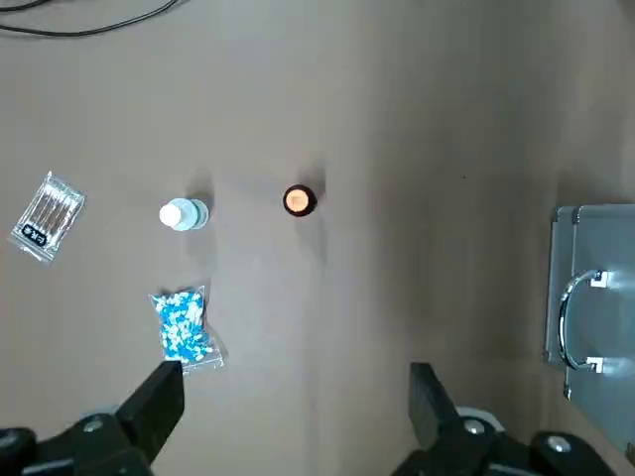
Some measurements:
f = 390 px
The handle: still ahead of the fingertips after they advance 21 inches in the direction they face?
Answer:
No.
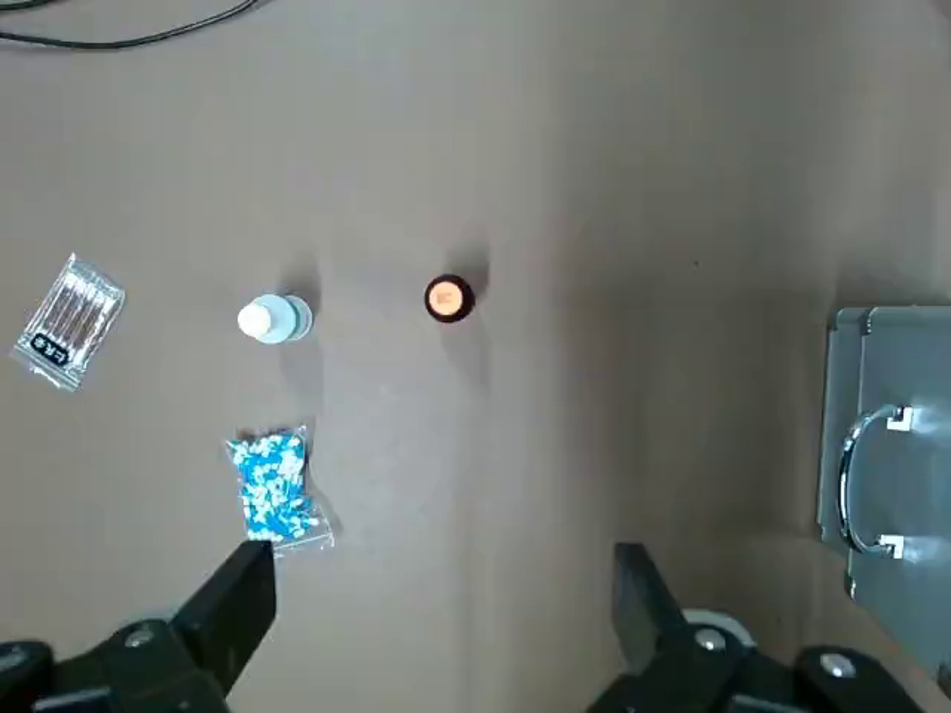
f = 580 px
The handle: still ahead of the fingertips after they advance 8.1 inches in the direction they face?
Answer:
Yes.
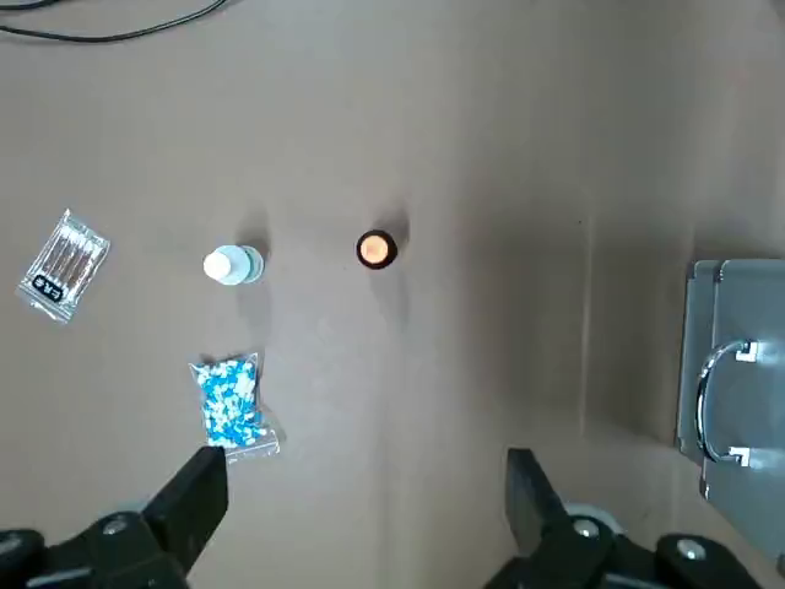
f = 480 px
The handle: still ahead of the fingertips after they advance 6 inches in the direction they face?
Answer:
Yes.
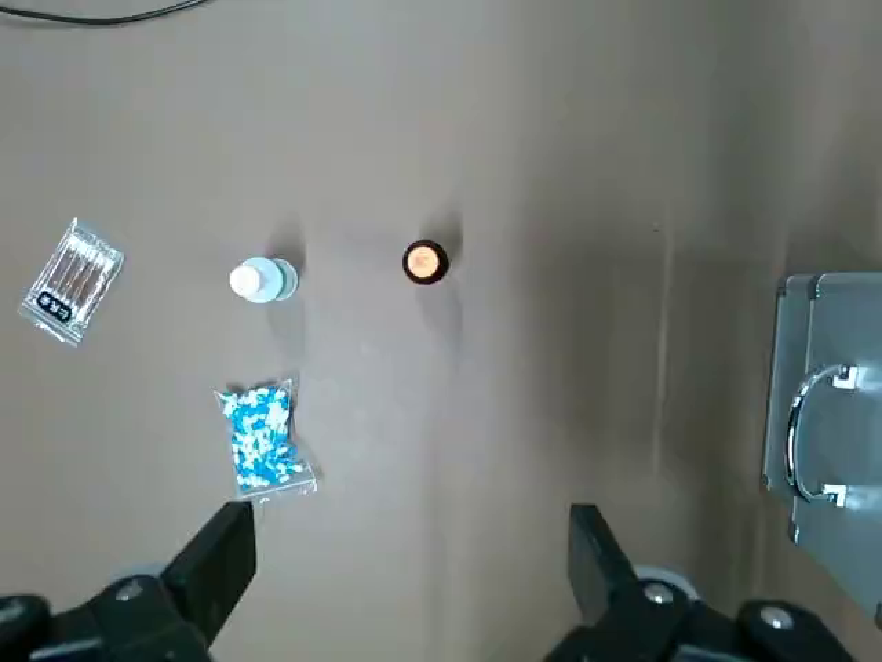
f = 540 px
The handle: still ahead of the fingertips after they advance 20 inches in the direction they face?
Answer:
No.
